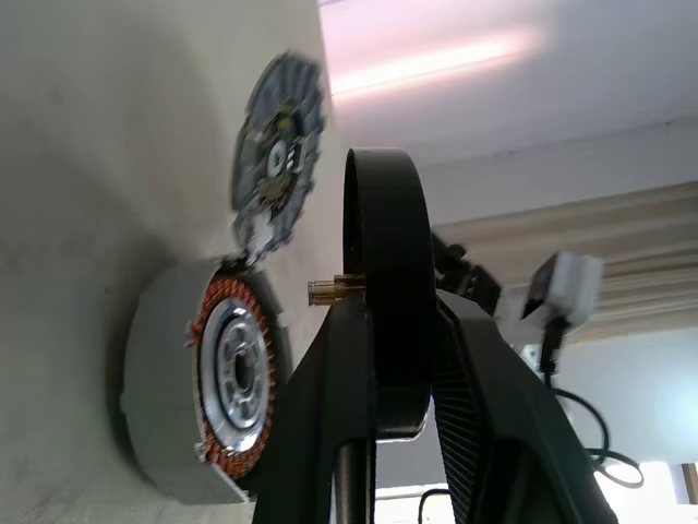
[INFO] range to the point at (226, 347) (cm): 18
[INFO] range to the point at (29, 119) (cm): 12
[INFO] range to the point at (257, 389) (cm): 20
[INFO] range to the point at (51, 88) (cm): 13
